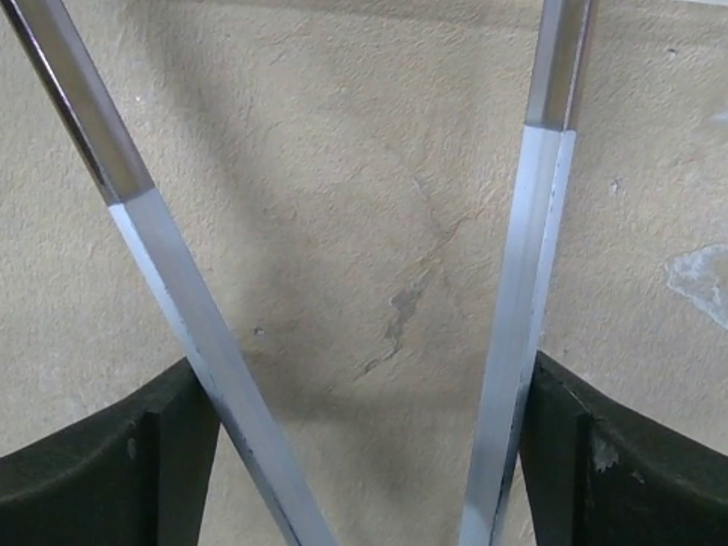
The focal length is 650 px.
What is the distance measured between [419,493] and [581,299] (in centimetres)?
6.6

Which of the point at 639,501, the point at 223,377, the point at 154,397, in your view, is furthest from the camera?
the point at 223,377

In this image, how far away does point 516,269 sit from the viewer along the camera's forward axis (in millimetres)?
152

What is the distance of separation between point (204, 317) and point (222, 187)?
3.1 cm

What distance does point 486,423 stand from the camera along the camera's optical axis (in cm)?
16.0

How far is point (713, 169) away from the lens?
15.3 cm

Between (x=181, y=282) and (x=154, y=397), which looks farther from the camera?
(x=181, y=282)

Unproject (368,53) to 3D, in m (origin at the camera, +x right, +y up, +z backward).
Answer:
(0.001, 0.049, -0.147)

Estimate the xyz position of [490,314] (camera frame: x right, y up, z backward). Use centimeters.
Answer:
(3.1, -1.0, -16.0)

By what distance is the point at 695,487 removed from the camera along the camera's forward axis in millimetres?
71

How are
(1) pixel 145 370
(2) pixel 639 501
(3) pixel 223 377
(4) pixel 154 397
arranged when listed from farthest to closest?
(1) pixel 145 370 > (3) pixel 223 377 > (4) pixel 154 397 > (2) pixel 639 501

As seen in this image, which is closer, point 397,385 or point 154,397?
point 154,397

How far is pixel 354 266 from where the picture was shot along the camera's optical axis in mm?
157

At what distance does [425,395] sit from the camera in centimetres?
16.5

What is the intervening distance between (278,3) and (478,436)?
0.112m

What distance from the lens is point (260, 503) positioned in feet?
0.562

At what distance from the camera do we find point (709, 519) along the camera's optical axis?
61 mm

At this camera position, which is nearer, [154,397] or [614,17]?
[154,397]

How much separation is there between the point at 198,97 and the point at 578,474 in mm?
111

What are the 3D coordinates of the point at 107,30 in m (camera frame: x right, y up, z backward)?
(-0.056, 0.053, -0.145)

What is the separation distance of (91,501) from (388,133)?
0.101 metres

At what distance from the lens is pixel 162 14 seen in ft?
0.474

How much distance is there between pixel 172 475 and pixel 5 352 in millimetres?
79
